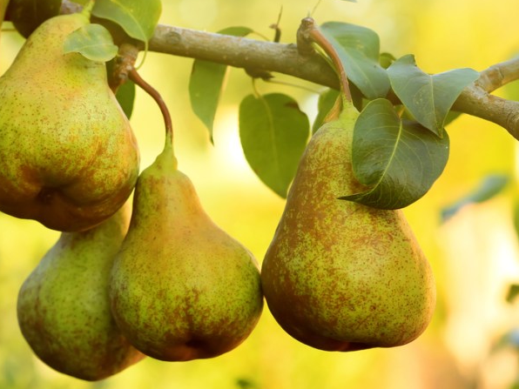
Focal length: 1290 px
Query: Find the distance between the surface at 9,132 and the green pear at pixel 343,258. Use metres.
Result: about 0.149 m
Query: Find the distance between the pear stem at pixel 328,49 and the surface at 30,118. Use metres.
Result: about 0.139 m
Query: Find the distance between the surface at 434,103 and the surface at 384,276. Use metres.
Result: about 0.075 m
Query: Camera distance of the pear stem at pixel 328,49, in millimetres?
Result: about 574 mm
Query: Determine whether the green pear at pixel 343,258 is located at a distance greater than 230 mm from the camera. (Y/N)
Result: Y
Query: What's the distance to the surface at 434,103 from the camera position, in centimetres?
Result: about 53.7 cm
